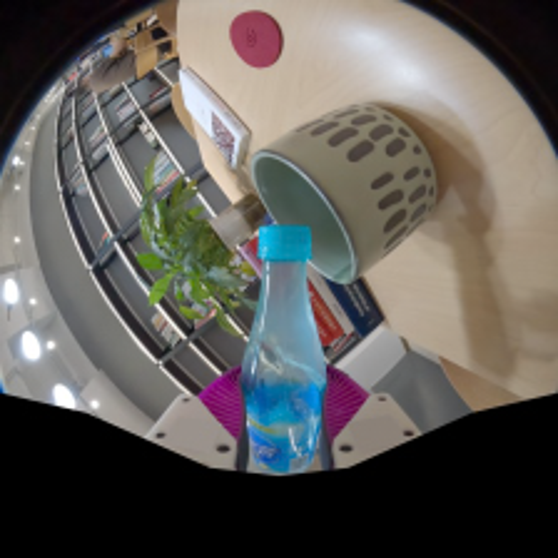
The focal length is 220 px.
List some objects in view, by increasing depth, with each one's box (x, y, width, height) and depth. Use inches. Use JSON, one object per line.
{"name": "beige ceramic pot", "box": [252, 102, 184, 182], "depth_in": 3.2}
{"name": "white sign with QR code", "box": [179, 67, 70, 102], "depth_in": 11.6}
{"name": "dark blue book", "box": [326, 279, 58, 57], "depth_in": 12.9}
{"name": "red book", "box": [306, 281, 38, 65], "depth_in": 13.1}
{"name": "red book", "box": [309, 291, 25, 58], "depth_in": 13.5}

